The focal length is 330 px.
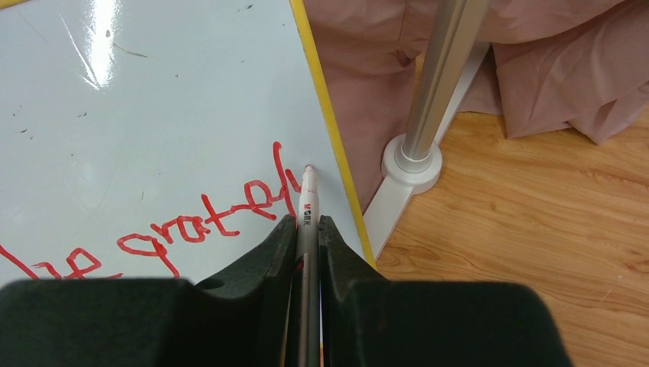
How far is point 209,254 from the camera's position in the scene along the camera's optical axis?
20.4 centimetres

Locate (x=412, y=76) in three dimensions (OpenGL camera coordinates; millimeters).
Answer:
(101, 117, -366)

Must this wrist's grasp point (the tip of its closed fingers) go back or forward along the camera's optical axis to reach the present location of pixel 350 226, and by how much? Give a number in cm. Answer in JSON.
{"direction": "forward", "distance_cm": 6.0}

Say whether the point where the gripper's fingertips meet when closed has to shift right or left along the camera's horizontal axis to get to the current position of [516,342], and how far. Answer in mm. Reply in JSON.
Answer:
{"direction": "right", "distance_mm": 24}

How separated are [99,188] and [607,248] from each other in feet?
1.330

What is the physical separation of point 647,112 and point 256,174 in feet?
1.379

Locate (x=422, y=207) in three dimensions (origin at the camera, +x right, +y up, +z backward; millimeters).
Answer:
(102, -26, -332)

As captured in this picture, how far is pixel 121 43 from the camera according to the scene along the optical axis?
0.468 feet

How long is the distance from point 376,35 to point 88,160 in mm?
209

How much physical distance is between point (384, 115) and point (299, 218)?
9.62 inches

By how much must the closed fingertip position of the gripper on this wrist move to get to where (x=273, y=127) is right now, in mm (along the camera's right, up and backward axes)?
(-19, 48, -23)

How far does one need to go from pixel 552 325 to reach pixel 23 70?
19.5cm

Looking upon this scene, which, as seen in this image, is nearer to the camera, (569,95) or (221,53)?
(221,53)

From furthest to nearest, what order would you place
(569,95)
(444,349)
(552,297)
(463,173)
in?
(463,173) > (552,297) > (569,95) > (444,349)

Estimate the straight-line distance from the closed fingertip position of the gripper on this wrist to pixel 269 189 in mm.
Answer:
49

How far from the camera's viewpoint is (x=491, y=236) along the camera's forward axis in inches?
12.40

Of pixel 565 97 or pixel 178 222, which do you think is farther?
pixel 565 97

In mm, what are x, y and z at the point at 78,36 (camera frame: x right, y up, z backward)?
(-103, 62, -138)

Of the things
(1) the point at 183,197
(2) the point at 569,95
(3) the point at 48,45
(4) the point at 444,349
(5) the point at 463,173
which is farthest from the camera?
(5) the point at 463,173

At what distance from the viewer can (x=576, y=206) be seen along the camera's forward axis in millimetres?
317

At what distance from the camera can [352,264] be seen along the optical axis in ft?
0.295

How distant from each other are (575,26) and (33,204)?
0.352 m

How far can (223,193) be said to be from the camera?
18.5 centimetres

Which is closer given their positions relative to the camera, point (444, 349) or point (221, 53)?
point (444, 349)

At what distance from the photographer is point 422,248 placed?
1.040 ft

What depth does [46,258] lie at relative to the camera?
184 millimetres

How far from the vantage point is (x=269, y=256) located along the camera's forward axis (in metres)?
0.096
